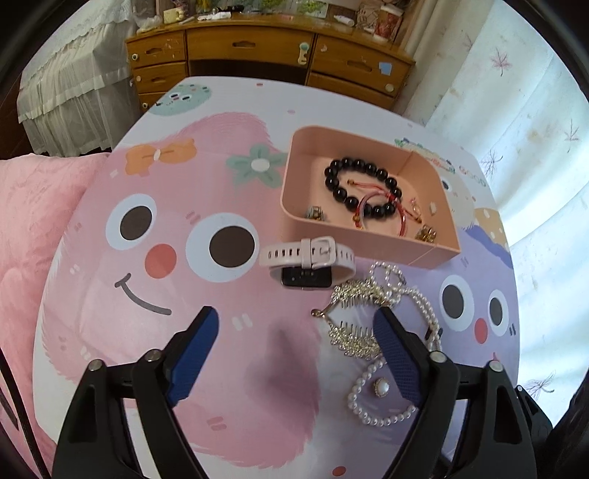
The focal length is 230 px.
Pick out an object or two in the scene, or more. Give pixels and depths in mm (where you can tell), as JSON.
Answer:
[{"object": "bench", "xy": [110, 228], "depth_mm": 187}, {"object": "dresser", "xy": [258, 48]}]

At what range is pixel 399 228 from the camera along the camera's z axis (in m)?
0.232

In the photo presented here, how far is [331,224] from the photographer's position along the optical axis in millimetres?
168

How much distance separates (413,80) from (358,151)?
2.124ft

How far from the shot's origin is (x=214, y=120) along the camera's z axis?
273 millimetres

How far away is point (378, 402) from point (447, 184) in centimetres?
32.5

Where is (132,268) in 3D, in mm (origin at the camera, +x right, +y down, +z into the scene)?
(-154, 17, 176)

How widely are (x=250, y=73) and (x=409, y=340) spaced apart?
0.952 meters

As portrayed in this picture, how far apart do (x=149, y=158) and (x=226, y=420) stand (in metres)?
0.301

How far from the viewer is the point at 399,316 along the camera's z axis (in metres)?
0.193

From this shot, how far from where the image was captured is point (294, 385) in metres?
0.158

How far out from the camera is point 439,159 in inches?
12.57

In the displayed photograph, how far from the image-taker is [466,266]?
0.231m

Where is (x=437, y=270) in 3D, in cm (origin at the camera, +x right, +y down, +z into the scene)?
(16.5, 2.3, 22.1)

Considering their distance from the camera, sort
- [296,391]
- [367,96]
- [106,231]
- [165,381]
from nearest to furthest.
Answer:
[165,381] → [296,391] → [106,231] → [367,96]

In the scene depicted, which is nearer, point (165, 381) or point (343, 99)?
point (165, 381)

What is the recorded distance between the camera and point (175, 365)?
0.065 metres

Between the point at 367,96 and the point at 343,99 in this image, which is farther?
the point at 367,96
